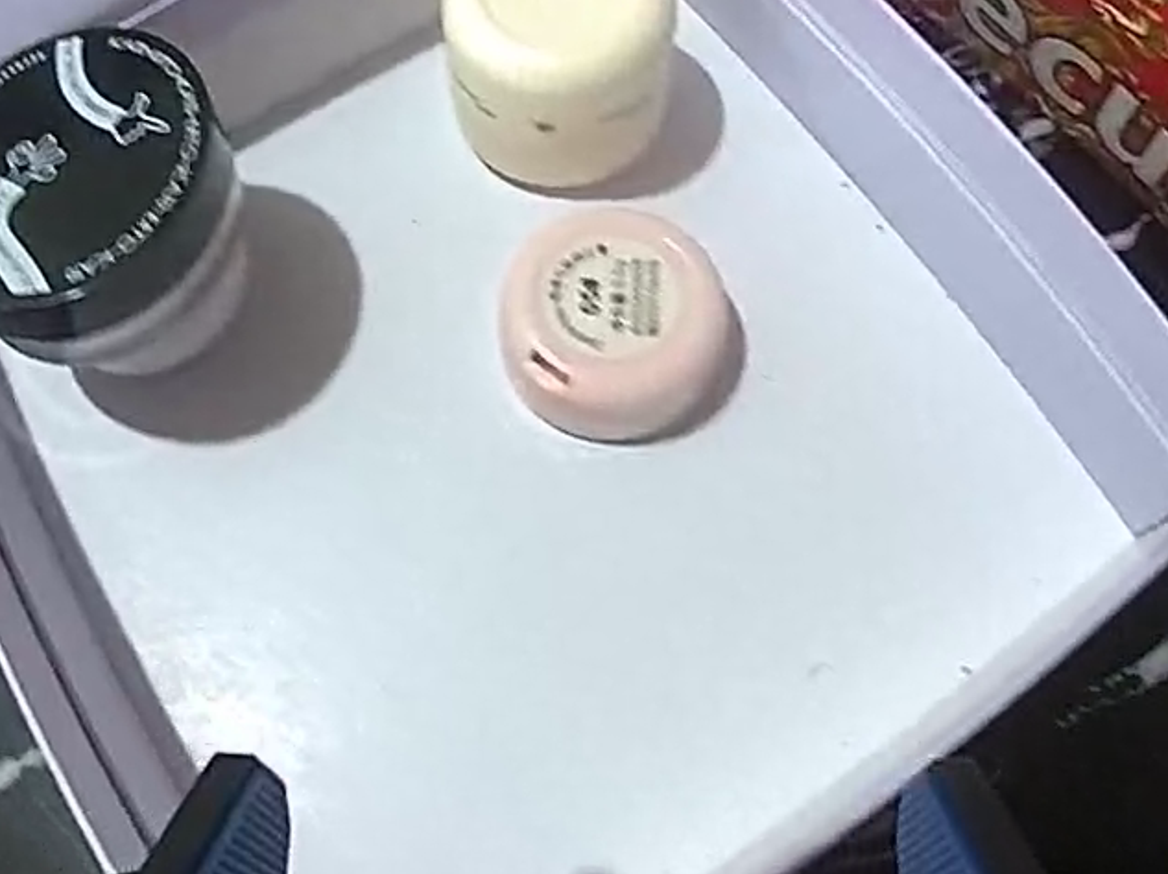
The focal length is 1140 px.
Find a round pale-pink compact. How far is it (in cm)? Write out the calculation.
Position in the image: (617, 319)
Opposite edges: (500, 324), (733, 324)
Apparent span = 733 - 500 = 233 px
Physical span ~ 5.0 cm
Distance = focal length * physical span / apparent span = 1140 * 5.0 / 233 = 24.5 cm
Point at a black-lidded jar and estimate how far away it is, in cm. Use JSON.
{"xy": [74, 196], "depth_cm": 19.7}
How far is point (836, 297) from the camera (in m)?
0.267
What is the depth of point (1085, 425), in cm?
24.6
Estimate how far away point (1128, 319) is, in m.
0.215
